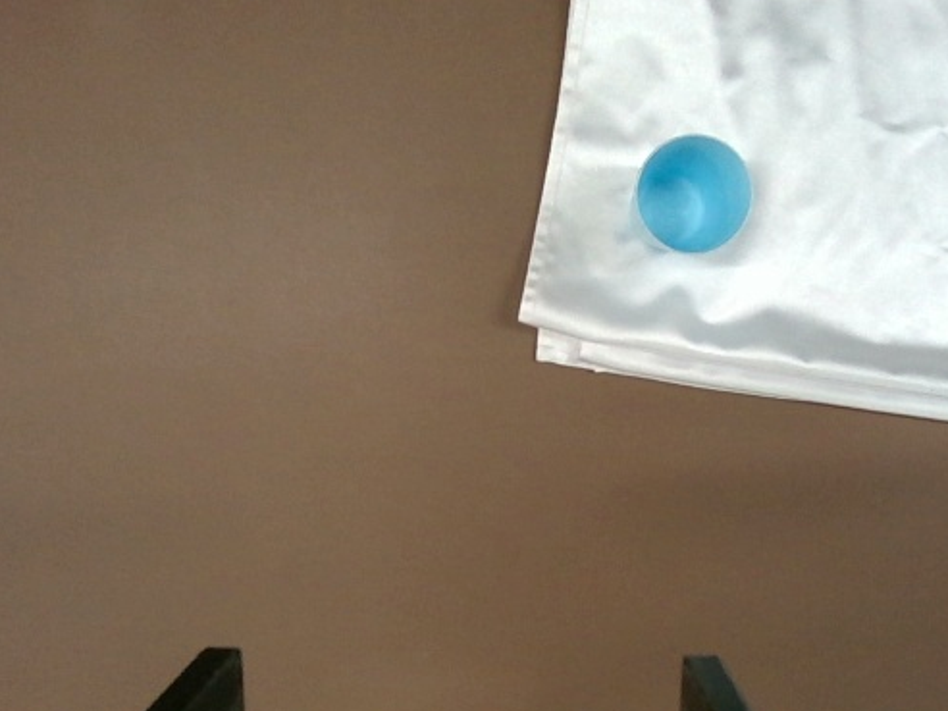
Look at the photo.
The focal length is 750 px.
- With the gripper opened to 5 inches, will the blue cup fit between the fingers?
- Yes.
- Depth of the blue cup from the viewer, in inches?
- 18.9 inches.
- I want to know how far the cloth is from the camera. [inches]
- 21.8 inches.
